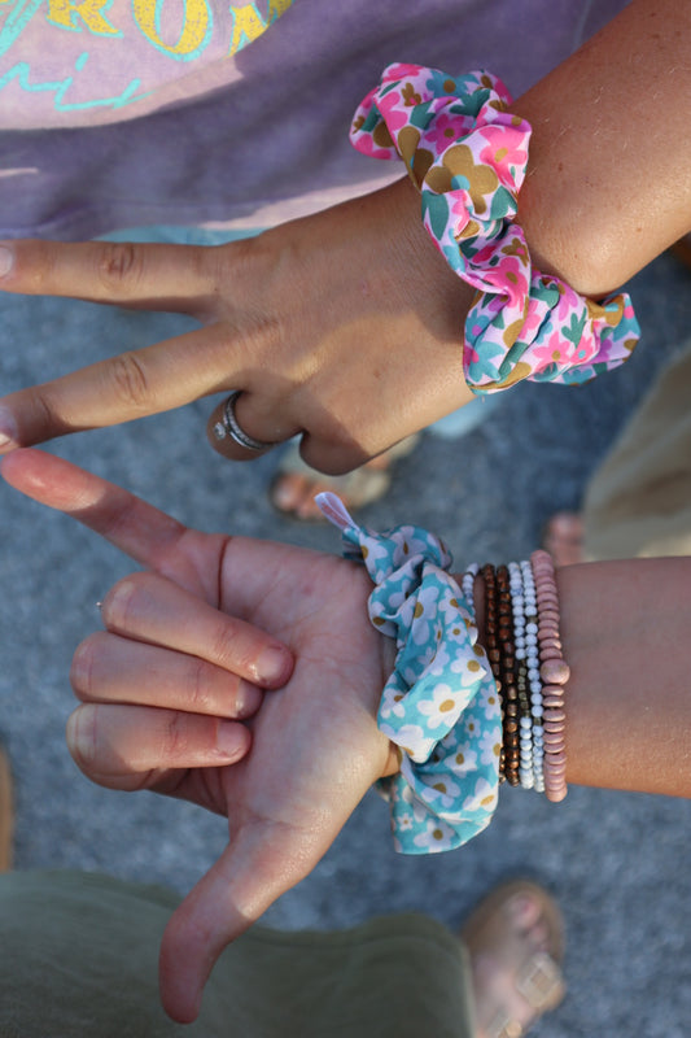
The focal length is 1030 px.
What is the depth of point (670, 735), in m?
0.272
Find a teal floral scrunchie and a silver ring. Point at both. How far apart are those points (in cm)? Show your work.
Teal floral scrunchie: at (428, 688), depth: about 26.3 cm
Silver ring: at (236, 427), depth: about 32.3 cm
Gap across the image: about 9.0 cm
Depth gap = 32.3 - 26.3 = 6.0 cm
Straight-line distance = sqrt(gap across the image^2 + depth gap^2) = sqrt(9.0^2 + 6.0^2) = 10.8 cm
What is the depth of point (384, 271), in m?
0.292
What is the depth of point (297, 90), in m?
0.305
